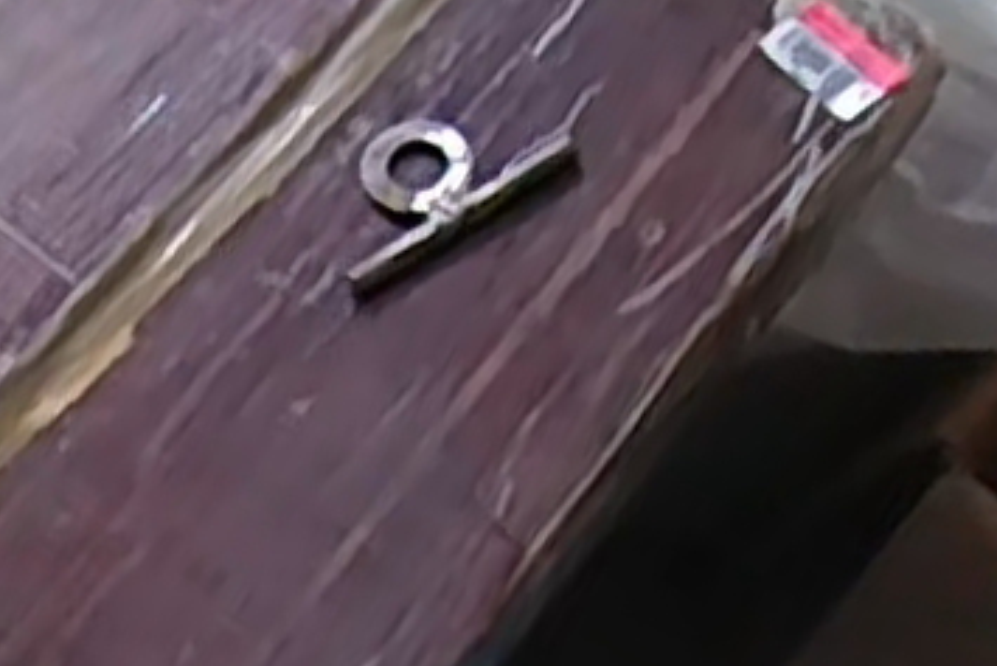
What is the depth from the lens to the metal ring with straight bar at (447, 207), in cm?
51.7
